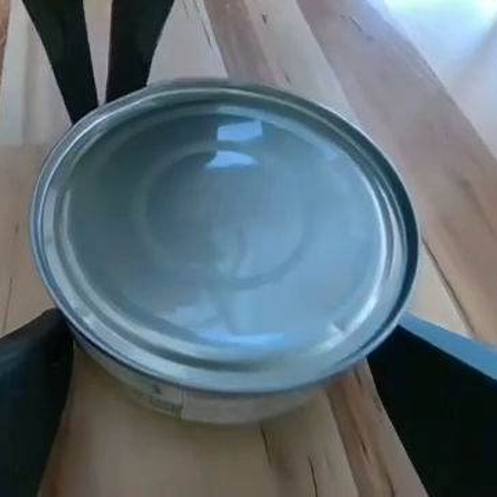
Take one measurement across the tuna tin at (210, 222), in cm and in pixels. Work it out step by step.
Actual size ≈ 7.2 cm
Edge pixels: (113, 100), (332, 376)
Size in the image = √((332 - 113)² + (376 - 100)²) = 352 px
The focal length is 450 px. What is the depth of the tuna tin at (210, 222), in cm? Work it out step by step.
Depth = focal length × actual size / size in the image = 450 × 7.2 / 352 = 9.2 cm
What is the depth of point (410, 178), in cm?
14.5
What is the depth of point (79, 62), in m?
0.116
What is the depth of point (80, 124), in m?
0.097
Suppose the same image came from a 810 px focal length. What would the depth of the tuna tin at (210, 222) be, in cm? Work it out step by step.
Depth = focal length × actual size / size in the image = 810 × 7.2 / 352 = 16.6 cm
